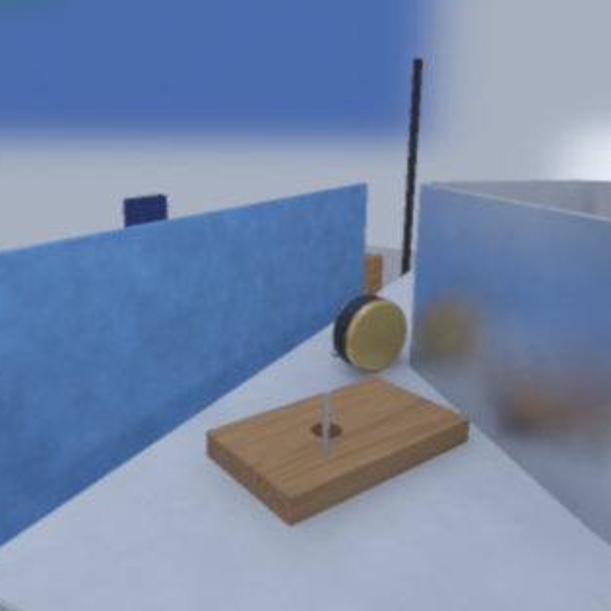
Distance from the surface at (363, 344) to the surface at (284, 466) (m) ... 0.237
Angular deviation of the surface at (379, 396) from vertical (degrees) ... 90
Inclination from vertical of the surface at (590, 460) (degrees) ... 0
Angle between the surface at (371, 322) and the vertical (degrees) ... 1
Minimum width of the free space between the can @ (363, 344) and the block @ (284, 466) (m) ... 0.046
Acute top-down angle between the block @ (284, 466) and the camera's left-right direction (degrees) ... 39
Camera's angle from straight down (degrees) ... 74
